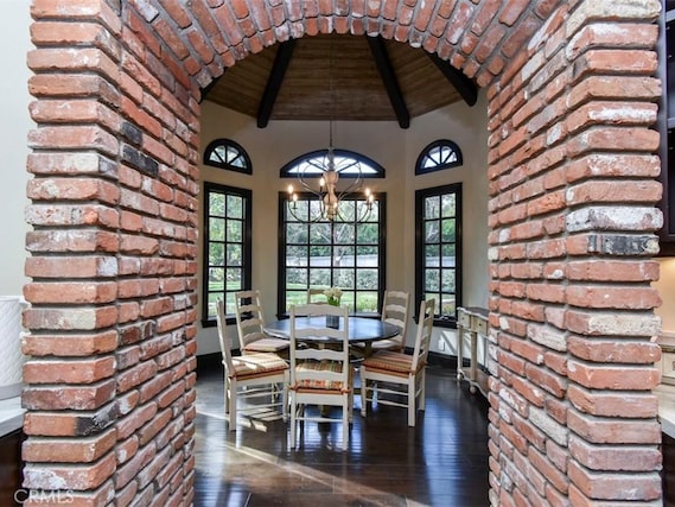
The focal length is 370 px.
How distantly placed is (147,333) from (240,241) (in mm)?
4066

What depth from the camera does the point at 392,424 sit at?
3113 millimetres

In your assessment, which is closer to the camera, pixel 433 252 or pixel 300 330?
pixel 300 330

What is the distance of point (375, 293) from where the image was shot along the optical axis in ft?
17.8

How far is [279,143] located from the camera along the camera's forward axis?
5430 millimetres

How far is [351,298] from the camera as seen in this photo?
5.46 m

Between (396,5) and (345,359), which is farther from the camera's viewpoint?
(345,359)

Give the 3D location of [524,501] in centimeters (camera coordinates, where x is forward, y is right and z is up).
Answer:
(134, 68, -90)

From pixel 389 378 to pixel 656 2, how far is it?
9.14 ft

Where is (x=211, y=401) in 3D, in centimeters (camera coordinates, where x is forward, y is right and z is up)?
(360, -122, -143)

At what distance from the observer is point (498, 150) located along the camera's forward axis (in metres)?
1.60

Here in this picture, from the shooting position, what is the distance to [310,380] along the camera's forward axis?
9.09 feet

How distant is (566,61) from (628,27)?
155mm

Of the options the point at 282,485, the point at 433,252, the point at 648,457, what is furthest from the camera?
the point at 433,252

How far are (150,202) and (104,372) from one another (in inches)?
22.6

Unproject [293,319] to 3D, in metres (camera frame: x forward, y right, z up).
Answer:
(2.70, -0.32, -0.48)

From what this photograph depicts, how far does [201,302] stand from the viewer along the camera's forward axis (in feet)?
15.6

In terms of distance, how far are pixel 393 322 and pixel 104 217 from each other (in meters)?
3.52

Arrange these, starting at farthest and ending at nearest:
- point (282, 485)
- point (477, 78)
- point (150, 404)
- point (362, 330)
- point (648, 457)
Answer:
point (362, 330) → point (282, 485) → point (477, 78) → point (150, 404) → point (648, 457)

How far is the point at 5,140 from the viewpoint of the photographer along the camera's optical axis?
1434 mm

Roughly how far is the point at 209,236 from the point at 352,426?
3.05 m

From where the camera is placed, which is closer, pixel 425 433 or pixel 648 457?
pixel 648 457

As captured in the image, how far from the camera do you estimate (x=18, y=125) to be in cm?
144
